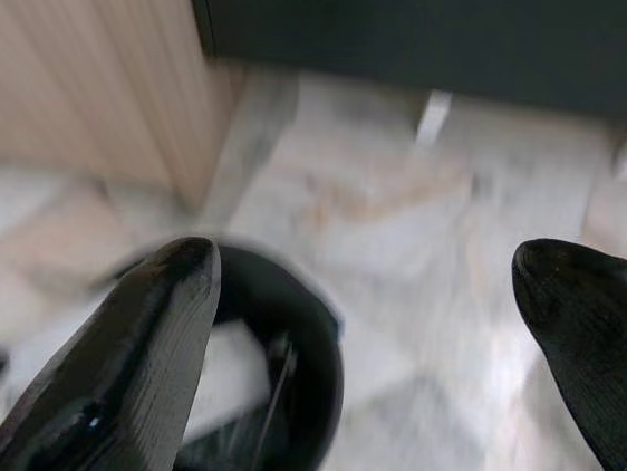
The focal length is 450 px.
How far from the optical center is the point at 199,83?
0.649 meters

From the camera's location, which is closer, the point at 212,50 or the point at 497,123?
the point at 212,50

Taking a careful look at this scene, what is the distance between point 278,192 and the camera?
0.821 m

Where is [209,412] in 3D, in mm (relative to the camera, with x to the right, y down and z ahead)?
(-114, 192, 494)

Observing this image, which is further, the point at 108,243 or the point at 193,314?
the point at 108,243

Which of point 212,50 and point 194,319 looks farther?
point 212,50

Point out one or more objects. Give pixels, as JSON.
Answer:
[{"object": "bin", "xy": [308, 344]}]

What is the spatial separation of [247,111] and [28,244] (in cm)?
46.4

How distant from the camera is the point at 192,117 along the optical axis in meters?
0.651

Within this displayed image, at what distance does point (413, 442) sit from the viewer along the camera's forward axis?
0.671 metres

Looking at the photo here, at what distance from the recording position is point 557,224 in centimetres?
82.4

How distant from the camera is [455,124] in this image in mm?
876

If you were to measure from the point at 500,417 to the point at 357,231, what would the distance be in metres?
0.363

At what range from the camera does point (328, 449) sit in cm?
42.2

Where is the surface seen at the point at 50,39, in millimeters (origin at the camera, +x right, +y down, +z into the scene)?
(-266, -198, 442)

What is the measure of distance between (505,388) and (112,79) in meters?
0.695

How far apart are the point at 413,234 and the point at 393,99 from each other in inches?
11.01

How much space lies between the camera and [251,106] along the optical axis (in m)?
0.867
